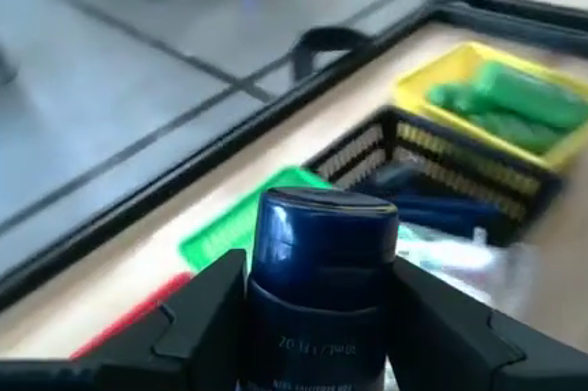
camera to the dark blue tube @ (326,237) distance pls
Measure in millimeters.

82

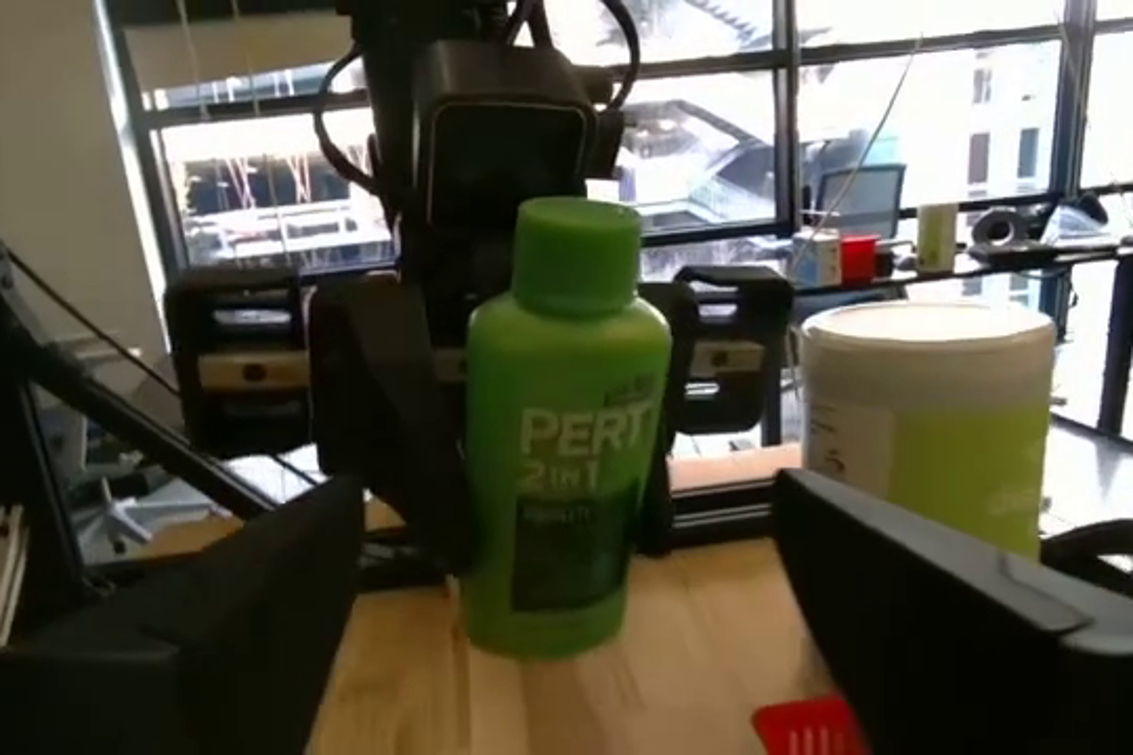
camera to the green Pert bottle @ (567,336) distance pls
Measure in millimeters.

114

